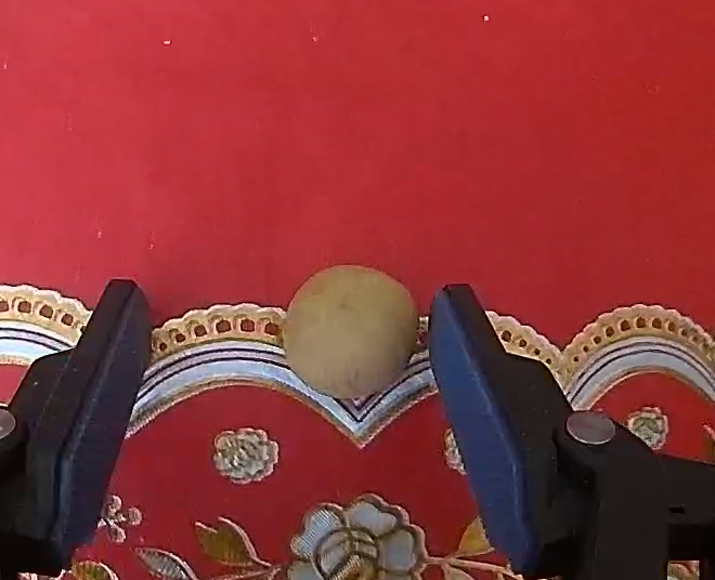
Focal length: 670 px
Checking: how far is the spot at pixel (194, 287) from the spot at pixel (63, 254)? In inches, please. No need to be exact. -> about 1 in
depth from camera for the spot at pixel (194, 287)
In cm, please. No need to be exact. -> about 13 cm
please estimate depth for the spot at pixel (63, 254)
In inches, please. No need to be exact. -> about 5 in
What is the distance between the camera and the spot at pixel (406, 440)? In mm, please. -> about 132 mm
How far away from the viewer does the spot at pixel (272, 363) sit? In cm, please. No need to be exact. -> about 13 cm
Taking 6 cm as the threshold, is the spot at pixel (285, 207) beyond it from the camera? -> yep
